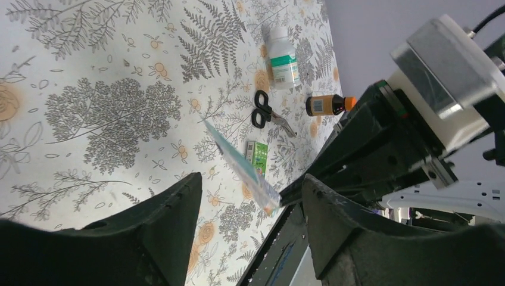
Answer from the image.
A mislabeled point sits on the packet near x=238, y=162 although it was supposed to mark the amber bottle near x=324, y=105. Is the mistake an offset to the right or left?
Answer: Left.
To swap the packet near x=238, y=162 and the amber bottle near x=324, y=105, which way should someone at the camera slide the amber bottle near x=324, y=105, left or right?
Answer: Left.
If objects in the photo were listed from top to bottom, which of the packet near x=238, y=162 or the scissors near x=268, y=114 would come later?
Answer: The packet.
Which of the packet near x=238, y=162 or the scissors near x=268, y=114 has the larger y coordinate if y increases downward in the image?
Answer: The packet.
